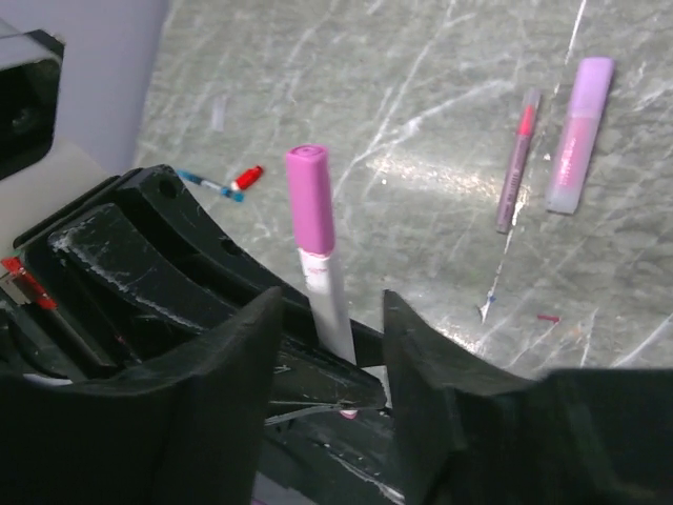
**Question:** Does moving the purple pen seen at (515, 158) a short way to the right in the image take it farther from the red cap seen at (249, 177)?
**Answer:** yes

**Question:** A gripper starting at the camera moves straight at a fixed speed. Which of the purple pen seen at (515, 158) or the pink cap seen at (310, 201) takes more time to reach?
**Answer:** the purple pen

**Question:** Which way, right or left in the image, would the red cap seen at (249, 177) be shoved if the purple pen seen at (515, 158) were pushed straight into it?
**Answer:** left

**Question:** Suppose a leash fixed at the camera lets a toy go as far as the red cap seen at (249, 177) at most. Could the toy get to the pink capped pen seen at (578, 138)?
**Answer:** yes

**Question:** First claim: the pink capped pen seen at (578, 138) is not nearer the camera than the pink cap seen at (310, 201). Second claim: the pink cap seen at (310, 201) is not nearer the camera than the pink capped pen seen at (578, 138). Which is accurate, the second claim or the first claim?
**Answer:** the first claim

